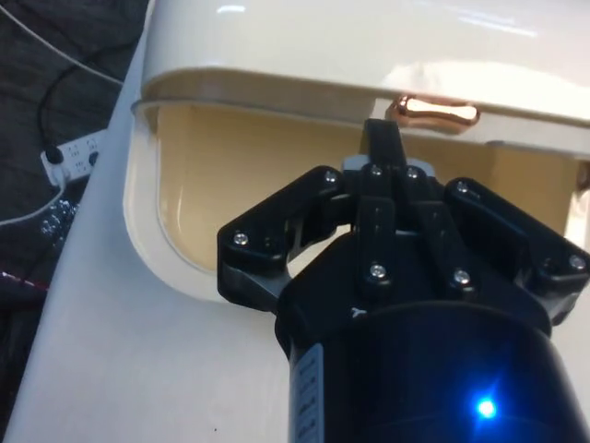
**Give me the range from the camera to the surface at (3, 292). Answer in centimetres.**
about 130.4 centimetres

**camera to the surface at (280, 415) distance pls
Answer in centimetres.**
about 52.9 centimetres

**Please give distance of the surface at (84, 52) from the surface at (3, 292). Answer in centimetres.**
about 59.8 centimetres

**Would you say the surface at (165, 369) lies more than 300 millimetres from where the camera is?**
yes

